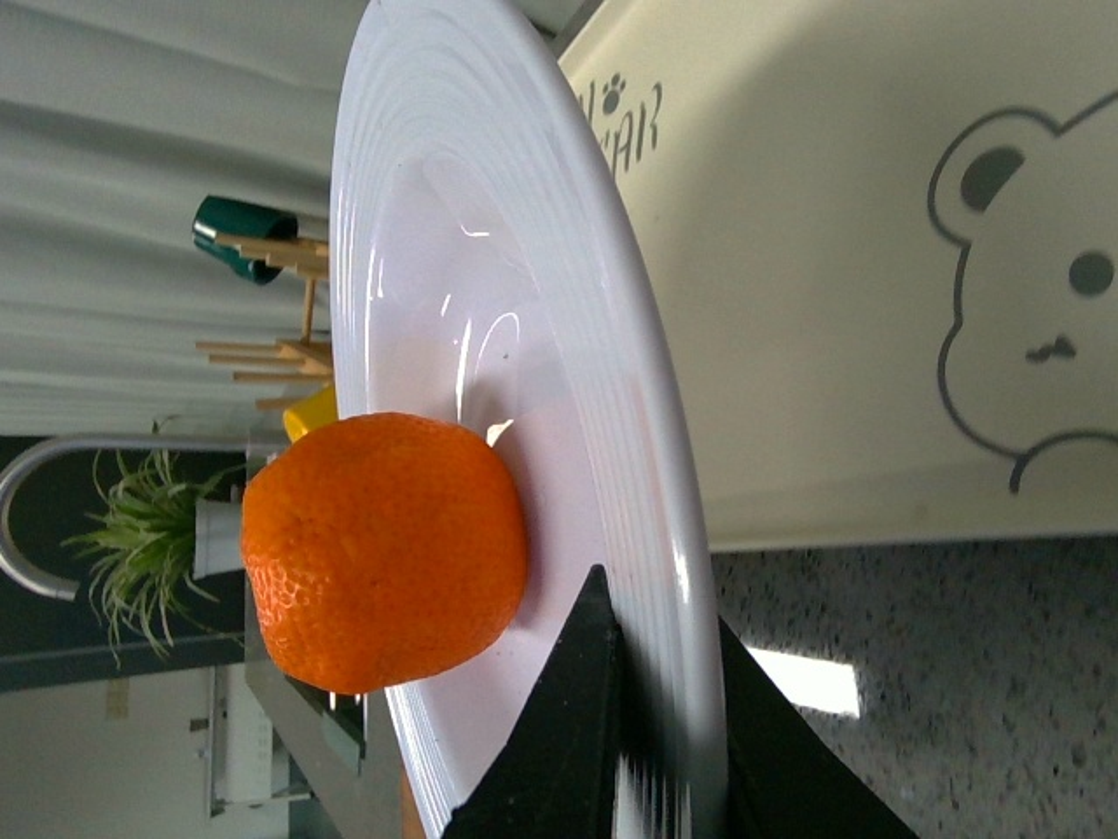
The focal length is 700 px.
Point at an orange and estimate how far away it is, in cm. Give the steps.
Location: (386, 537)
Opposite edges: (250, 581), (522, 514)
Size in the image = √((522 - 250)² + (581 - 514)²) = 280 px
Actual size ≈ 6.3 cm
Distance = focal length · actual size / size in the image = 700 · 6.3 / 280 = 15.8 cm
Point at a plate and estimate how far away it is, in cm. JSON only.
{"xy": [495, 306], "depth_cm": 17.1}
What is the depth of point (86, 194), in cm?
60.7
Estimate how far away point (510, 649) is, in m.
0.186
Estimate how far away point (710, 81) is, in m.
0.277
